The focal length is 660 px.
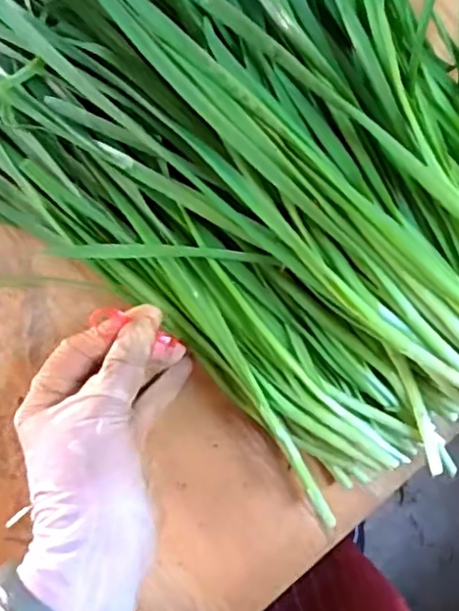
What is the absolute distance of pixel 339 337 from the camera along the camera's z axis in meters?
0.323

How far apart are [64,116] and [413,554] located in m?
0.691

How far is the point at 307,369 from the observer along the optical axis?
0.323 metres

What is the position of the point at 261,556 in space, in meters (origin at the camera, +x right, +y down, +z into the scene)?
(0.019, 0.133, 0.351)

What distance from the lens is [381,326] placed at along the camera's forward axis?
29.1 cm

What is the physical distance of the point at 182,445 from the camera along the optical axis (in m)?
0.370

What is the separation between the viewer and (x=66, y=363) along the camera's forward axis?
13.41 inches

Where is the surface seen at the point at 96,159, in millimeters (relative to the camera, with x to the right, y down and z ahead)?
(-66, -76, 355)

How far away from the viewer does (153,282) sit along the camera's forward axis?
353 millimetres

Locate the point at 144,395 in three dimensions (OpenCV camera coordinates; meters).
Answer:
(-0.043, 0.049, 0.369)

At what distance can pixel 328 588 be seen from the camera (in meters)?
0.383

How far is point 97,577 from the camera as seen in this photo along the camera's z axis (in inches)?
11.51

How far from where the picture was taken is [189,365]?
37.4 cm
